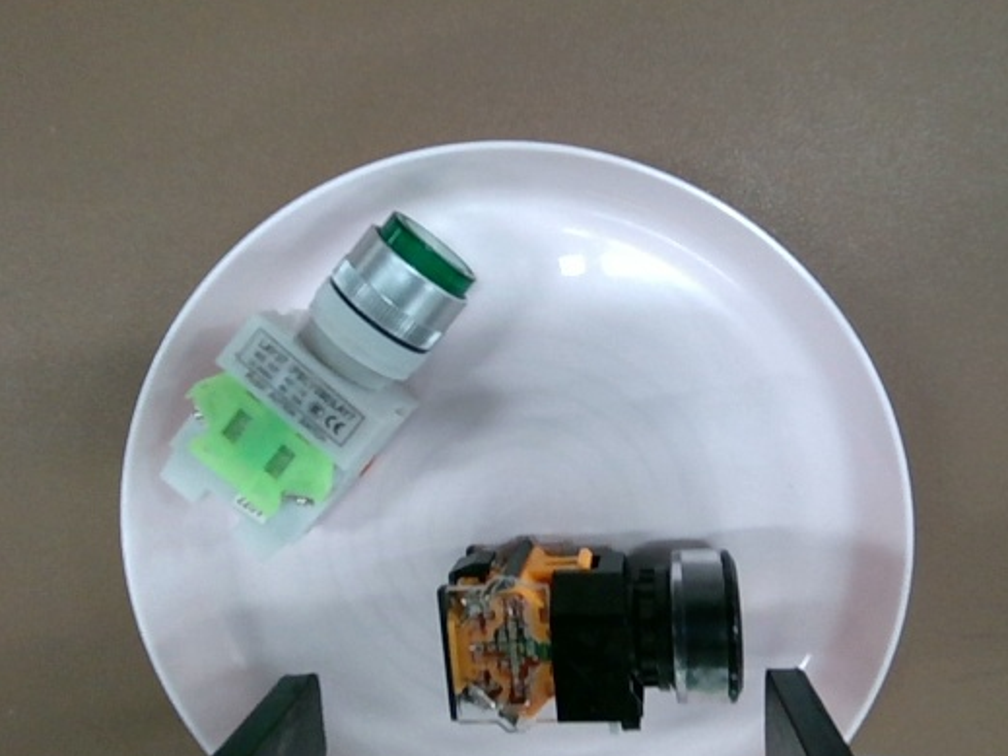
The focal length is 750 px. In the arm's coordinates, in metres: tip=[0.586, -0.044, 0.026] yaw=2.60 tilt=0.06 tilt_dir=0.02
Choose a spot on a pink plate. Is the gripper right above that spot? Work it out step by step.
Pink plate: at (744, 389)
Going straight down, the gripper lands at: (544, 677)
Error right in the picture ≈ 0.046 m
Error up in the picture ≈ 0.061 m
Picture right, in the arm's axes = (cos(yaw), sin(yaw)) = (cos(2.60), sin(2.60)) = (-0.857, 0.516)
Picture up, in the arm's axes = (-sin(yaw), cos(yaw)) = (-0.516, -0.857)
Move = error right × picture right + error up × picture up = 0.046 × (-0.857, 0.516) + 0.061 × (-0.516, -0.857) = (-0.071, -0.029) m
New position = tip + move = (0.586, -0.044) + (-0.071, -0.029) = (0.515, -0.073) m
Distance to move = √((-0.071)² + (-0.029)²) = 0.077 m
Lined up (within 0.02 m)? 0.077 ≥ 0.02, so no
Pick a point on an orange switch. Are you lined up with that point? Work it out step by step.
Orange switch: at (589, 634)
Going straight down, the gripper lands at: (544, 677)
Error right in the picture ≈ 0.010 m
Error up in the picture ≈ 0.010 m
Picture right, in the arm's axes = (cos(yaw), sin(yaw)) = (cos(2.60), sin(2.60)) = (-0.857, 0.516)
Picture up, in the arm's axes = (-sin(yaw), cos(yaw)) = (-0.516, -0.857)
Move = error right × picture right + error up × picture up = 0.010 × (-0.857, 0.516) + 0.010 × (-0.516, -0.857) = (-0.014, -0.003) m
New position = tip + move = (0.586, -0.044) + (-0.014, -0.003) = (0.572, -0.047) m
Distance to move = √((-0.014)² + (-0.003)²) = 0.014 m
Lined up (within 0.02 m)? 0.014 < 0.02, so yes
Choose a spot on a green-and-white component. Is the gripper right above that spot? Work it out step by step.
Green-and-white component: at (327, 389)
Going straight down, the gripper lands at: (544, 677)
Error right in the picture ≈ -0.044 m
Error up in the picture ≈ 0.064 m
Picture right, in the arm's axes = (cos(yaw), sin(yaw)) = (cos(2.60), sin(2.60)) = (-0.857, 0.516)
Picture up, in the arm's axes = (-sin(yaw), cos(yaw)) = (-0.516, -0.857)
Move = error right × picture right + error up × picture up = -0.044 × (-0.857, 0.516) + 0.064 × (-0.516, -0.857) = (0.005, -0.078) m
New position = tip + move = (0.586, -0.044) + (0.005, -0.078) = (0.591, -0.122) m
Distance to move = √(0.005² + (-0.078)²) = 0.078 m
Lined up (within 0.02 m)? 0.078 ≥ 0.02, so no
